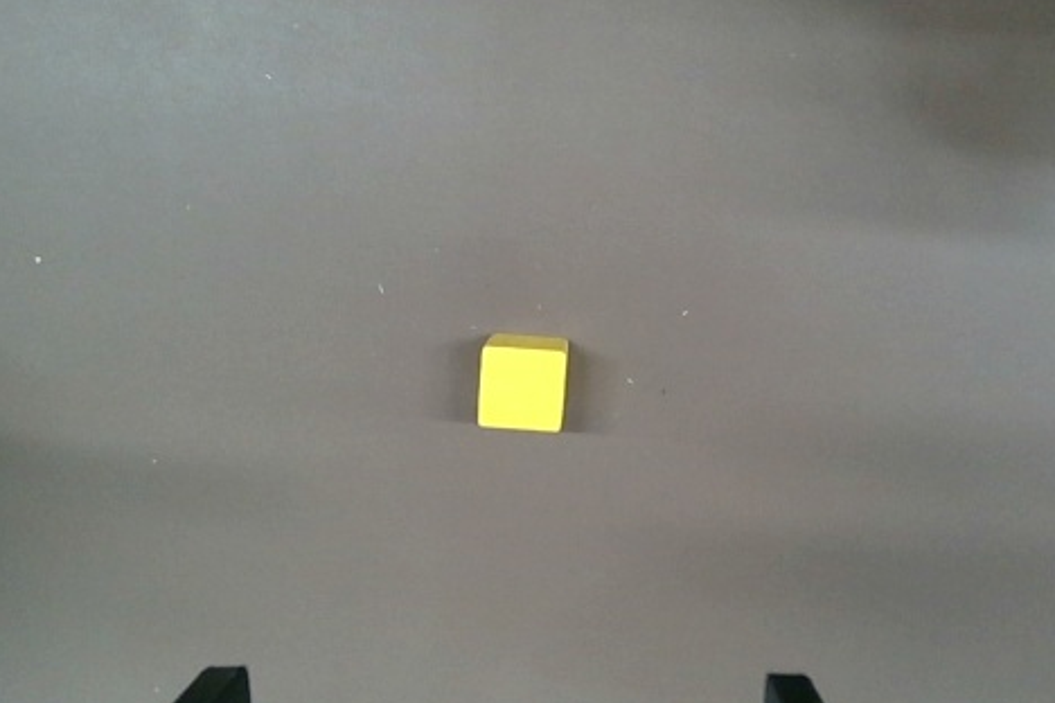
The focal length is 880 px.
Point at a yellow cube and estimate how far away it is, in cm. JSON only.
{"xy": [526, 368], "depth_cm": 51.2}
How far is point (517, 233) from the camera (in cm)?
54.4
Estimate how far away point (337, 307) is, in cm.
55.7
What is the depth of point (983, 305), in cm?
54.7
